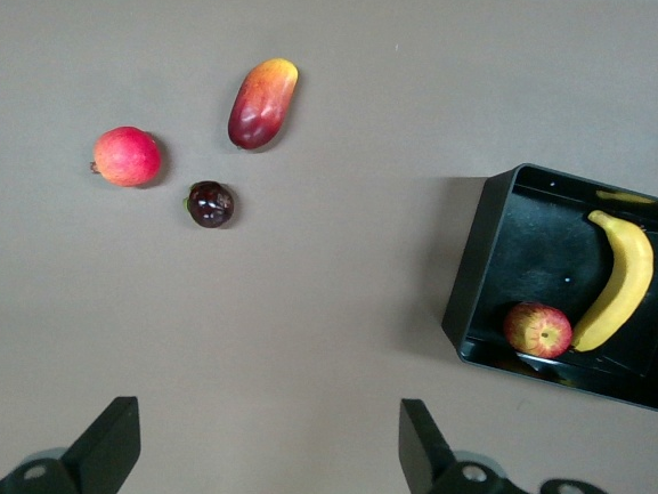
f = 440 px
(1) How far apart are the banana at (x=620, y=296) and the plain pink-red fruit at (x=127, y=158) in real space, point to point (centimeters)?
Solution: 65.3 cm
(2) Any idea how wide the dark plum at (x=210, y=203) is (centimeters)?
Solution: 6.2 cm
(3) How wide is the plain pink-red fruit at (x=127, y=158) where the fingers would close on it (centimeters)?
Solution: 7.9 cm
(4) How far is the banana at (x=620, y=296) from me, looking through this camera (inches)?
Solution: 22.4 in
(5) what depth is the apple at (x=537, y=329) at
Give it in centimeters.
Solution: 55.1 cm
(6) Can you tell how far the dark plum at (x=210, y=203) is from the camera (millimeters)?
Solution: 555 mm
